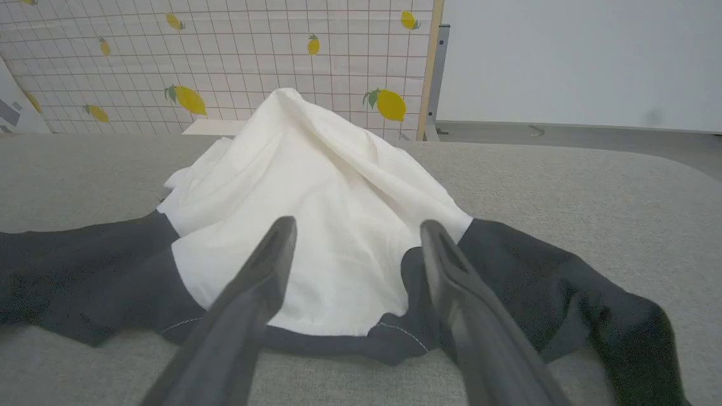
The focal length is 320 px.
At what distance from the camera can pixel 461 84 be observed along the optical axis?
101.1 cm

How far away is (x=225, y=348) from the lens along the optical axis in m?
0.06

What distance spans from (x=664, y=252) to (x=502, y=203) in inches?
5.11

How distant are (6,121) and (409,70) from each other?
1.41 meters

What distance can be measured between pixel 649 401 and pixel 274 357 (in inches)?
7.68

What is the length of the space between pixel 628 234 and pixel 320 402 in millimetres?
286

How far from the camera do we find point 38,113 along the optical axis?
97.9 centimetres

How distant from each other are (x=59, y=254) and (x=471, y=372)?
27.2 centimetres

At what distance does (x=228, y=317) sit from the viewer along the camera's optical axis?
0.216ft

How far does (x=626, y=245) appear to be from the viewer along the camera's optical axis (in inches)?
10.51

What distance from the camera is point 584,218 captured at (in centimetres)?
29.1

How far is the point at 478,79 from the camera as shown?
3.270ft

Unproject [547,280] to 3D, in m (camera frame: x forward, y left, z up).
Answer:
(0.185, -0.107, -0.045)

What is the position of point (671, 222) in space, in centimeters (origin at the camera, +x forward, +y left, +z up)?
(29.3, -28.6, -1.8)

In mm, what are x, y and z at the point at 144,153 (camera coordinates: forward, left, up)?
(382, 274, 62)

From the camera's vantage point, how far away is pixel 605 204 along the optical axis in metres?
0.31

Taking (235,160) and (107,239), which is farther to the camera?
(235,160)

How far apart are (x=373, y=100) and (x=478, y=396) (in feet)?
2.87

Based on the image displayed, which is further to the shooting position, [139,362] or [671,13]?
[671,13]

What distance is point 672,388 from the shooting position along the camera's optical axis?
5.52 inches

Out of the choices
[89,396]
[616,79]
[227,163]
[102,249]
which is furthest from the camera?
[616,79]

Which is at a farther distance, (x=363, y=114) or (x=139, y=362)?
(x=363, y=114)

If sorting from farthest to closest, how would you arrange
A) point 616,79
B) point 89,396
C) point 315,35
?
point 616,79
point 315,35
point 89,396
